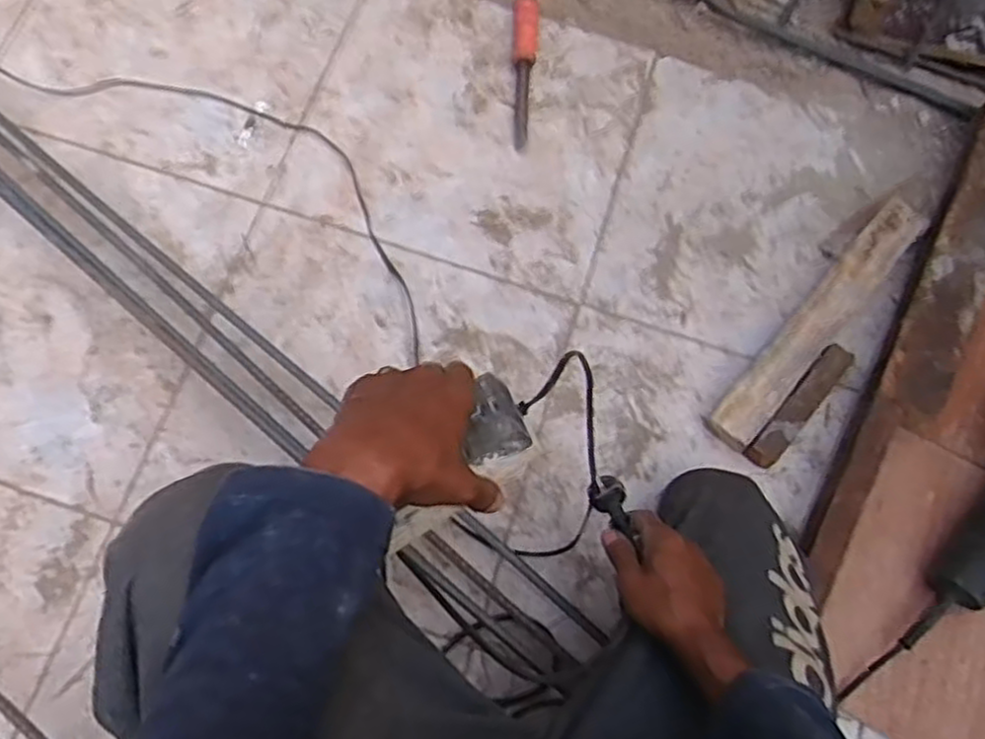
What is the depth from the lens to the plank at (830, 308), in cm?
84.7
